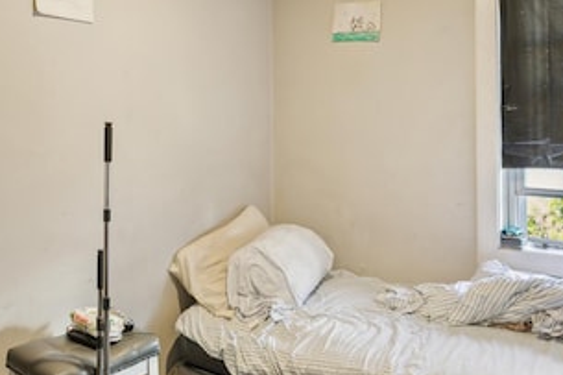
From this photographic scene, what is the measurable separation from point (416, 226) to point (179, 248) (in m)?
1.24

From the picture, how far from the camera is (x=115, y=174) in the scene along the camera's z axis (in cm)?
217

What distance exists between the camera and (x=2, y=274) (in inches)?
69.2

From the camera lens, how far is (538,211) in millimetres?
2750

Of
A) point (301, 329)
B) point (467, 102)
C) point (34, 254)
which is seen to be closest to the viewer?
point (34, 254)

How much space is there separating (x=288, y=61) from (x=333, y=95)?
364mm

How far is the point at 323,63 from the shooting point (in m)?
3.01

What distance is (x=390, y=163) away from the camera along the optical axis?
2.92 m

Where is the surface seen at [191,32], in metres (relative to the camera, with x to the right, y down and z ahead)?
(-0.47, -0.80, 2.52)

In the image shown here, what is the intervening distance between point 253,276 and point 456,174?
115 cm

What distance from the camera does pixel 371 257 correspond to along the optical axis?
302 cm

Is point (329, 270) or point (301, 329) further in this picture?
point (329, 270)

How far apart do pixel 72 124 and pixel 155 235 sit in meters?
0.71

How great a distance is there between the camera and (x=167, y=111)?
243 cm

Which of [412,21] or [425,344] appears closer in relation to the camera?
[425,344]

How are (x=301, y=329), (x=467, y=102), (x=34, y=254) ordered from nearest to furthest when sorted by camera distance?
(x=34, y=254) → (x=301, y=329) → (x=467, y=102)

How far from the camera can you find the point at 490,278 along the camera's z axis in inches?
93.3

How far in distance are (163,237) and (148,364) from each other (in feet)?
2.28

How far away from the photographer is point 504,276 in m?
2.35

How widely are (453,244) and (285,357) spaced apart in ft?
3.79

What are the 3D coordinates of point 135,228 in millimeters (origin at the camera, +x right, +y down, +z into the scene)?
(-667, 177, 2303)

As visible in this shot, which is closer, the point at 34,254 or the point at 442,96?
the point at 34,254

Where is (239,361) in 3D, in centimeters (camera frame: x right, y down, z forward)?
(-19, 67, 215)
